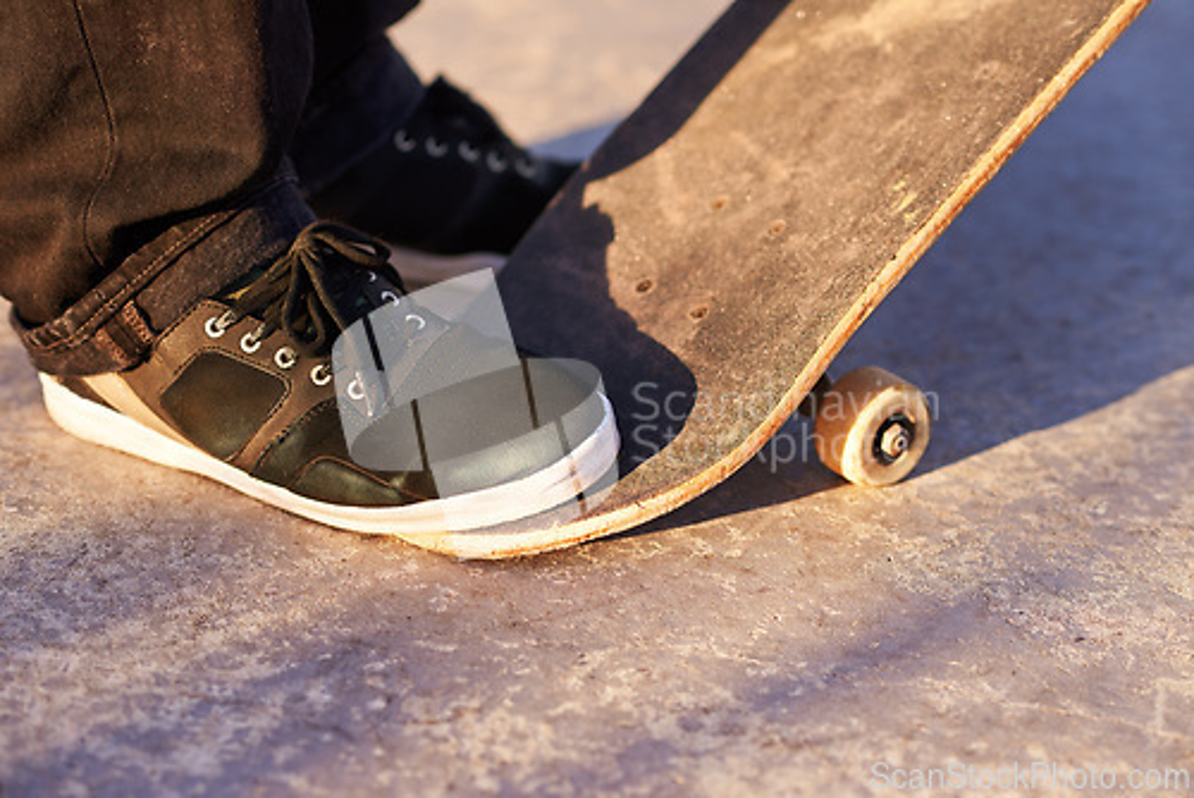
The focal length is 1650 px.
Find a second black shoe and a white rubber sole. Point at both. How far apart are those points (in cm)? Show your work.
Second black shoe: pixel (445, 189), depth ≈ 106.4 cm
White rubber sole: pixel (357, 519), depth ≈ 77.5 cm
Gap in the image plane ≈ 19.2 cm
Depth gap = 106.4 - 77.5 = 28.9 cm
Total distance = √(gap in the image plane² + depth gap²) = √(19.2² + 28.9²) = 34.7 cm
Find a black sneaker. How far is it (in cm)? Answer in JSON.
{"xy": [294, 407], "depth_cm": 76.8}
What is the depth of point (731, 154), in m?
0.935
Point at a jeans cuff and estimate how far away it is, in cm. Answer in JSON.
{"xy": [165, 283], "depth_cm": 77.7}
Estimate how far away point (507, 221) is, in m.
1.094
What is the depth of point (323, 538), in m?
0.788
